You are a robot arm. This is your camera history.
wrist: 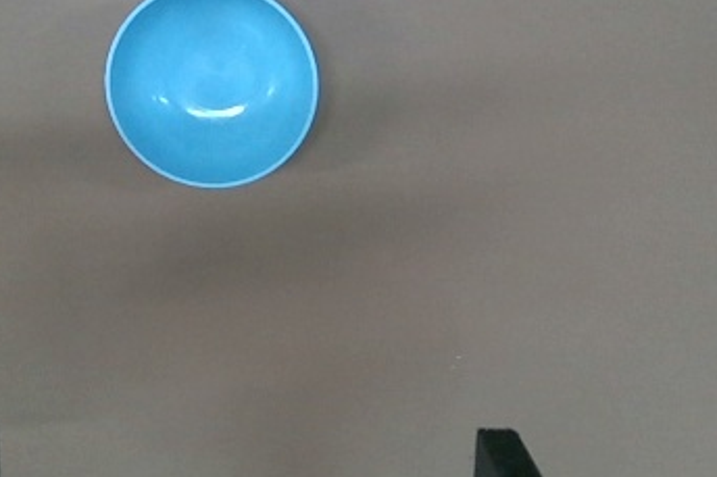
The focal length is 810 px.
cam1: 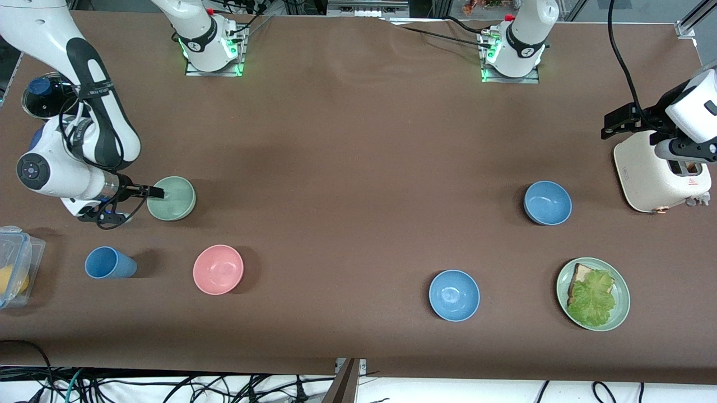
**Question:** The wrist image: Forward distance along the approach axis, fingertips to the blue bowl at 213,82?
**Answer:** about 15.5 inches

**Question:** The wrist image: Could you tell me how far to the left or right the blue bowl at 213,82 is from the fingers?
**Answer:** left: 1.7 inches

